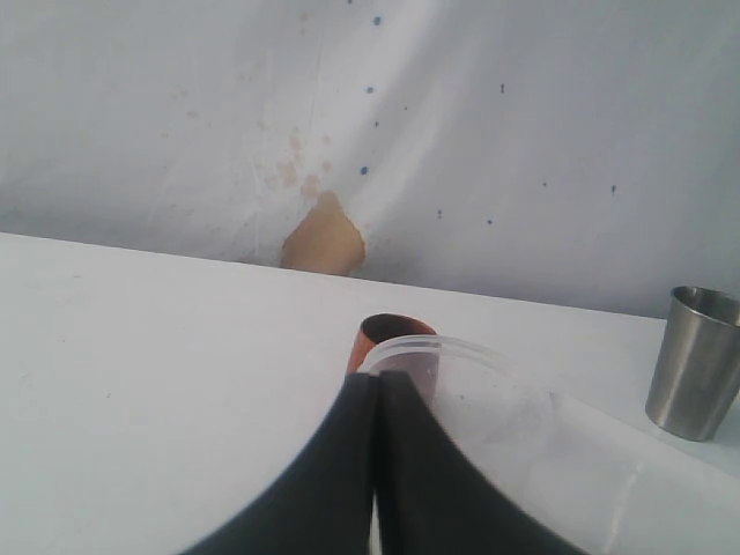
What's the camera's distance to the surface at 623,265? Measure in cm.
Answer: About 76.9 centimeters.
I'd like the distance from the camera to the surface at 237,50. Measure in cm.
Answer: 66.0 centimeters, roughly.
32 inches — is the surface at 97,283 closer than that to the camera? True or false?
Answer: True.
